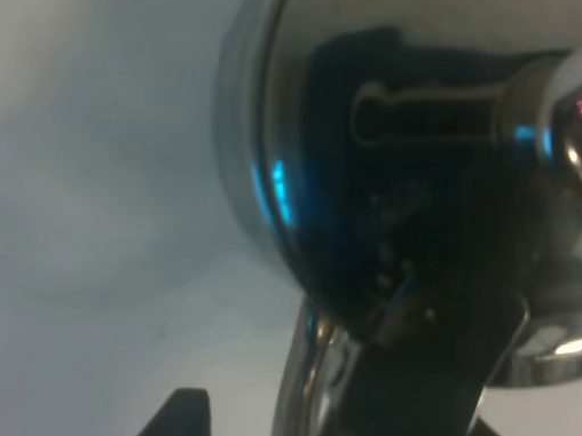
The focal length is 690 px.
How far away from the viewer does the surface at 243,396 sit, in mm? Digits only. 190
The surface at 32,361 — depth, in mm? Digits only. 188
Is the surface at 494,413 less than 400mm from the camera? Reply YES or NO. YES.
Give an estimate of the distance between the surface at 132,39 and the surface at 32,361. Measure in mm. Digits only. 89
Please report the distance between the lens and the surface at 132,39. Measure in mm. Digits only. 178
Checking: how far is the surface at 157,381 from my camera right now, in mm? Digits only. 189
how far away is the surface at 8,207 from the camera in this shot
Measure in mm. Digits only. 183
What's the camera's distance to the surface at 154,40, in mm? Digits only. 178
